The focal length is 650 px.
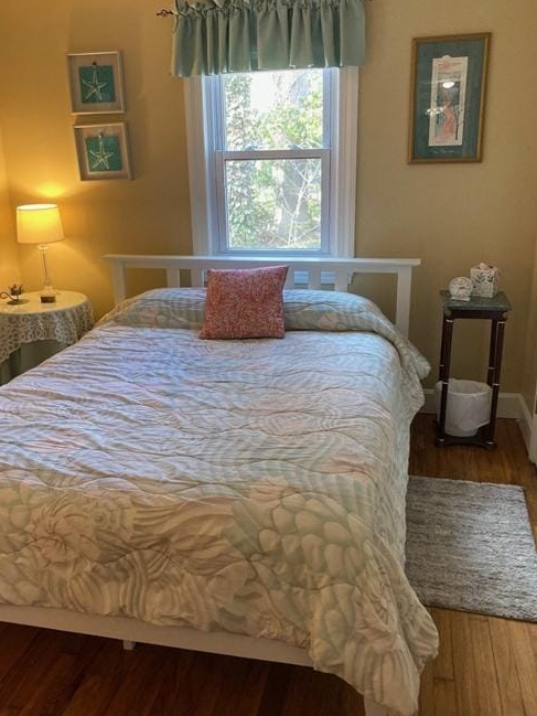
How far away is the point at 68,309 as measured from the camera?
11.6 feet

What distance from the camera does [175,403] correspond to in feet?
7.36

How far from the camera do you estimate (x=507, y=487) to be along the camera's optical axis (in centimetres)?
289

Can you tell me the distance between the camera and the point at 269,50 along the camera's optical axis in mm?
3201

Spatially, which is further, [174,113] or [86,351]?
[174,113]

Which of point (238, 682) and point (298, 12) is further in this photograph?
point (298, 12)

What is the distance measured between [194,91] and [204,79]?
0.08m

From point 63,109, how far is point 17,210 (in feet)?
2.07

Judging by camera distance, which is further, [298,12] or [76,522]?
[298,12]

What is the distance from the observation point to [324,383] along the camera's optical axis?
237 cm

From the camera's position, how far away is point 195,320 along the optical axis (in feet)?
10.4

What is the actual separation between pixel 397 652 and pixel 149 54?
314 cm

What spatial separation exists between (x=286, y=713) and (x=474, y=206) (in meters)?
2.55

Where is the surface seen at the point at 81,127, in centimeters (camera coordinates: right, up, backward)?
(-105, 129, -360)

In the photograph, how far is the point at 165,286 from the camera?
380 cm

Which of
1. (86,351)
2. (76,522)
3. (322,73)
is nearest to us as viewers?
(76,522)

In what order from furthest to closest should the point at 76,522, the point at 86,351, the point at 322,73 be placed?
the point at 322,73
the point at 86,351
the point at 76,522

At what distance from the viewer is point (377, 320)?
121 inches

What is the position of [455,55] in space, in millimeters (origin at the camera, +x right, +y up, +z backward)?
(901, 1454, -3142)

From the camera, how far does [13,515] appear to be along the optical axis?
1.68 m

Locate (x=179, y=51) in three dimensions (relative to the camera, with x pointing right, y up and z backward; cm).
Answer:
(-45, 156, -328)

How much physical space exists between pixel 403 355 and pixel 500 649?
4.44 ft

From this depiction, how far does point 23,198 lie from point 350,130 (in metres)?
1.97
